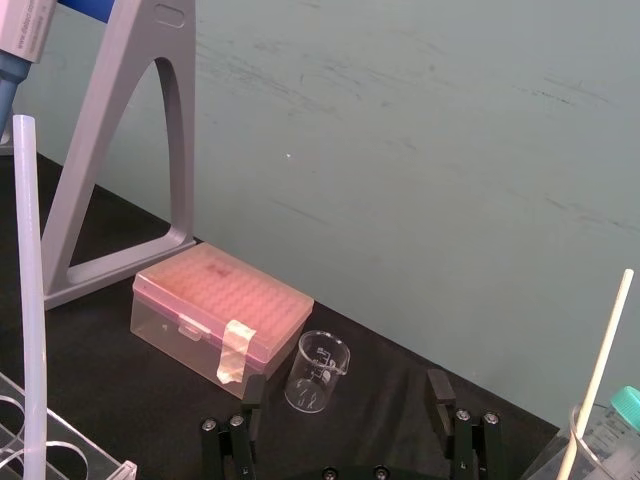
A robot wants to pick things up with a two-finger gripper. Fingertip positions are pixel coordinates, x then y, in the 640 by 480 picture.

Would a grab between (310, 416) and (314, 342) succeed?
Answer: Yes

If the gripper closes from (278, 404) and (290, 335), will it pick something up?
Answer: No

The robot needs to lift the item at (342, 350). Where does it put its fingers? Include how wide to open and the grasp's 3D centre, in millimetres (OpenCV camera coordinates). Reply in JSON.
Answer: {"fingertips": [[284, 409], [351, 365]], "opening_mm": 78, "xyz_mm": [-2, 104, 293]}

